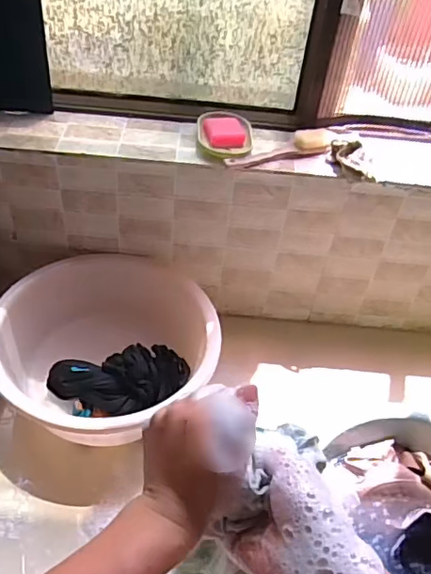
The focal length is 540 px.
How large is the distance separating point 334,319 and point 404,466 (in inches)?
15.29

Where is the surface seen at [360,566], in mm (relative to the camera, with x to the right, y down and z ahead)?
(90, 173, 326)

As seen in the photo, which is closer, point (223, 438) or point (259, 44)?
point (223, 438)

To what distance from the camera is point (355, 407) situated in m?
1.04

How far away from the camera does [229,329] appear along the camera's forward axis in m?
1.13

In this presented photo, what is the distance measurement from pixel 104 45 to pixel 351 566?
916mm

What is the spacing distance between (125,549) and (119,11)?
0.87 meters

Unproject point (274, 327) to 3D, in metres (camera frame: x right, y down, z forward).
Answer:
(0.125, 0.088, 1.141)

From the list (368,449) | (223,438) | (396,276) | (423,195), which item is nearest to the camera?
(223,438)

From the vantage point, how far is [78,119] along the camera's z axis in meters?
0.98

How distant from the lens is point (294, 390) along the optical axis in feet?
3.41

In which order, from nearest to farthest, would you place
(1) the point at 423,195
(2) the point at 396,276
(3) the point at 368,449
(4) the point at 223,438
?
1. (4) the point at 223,438
2. (3) the point at 368,449
3. (1) the point at 423,195
4. (2) the point at 396,276

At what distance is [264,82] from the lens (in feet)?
3.26

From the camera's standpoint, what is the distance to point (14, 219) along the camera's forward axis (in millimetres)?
991

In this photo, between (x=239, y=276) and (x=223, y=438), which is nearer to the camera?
(x=223, y=438)

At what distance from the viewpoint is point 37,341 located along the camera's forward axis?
3.186ft

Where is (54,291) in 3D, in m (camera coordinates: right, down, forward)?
(-0.295, 0.008, 0.973)

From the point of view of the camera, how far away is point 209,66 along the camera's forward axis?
98.0 cm

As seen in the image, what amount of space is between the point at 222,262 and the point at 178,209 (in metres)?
0.14

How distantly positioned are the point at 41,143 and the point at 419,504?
820 millimetres

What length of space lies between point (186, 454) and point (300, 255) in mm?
721

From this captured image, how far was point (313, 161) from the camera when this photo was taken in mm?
929

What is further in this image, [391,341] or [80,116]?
[391,341]
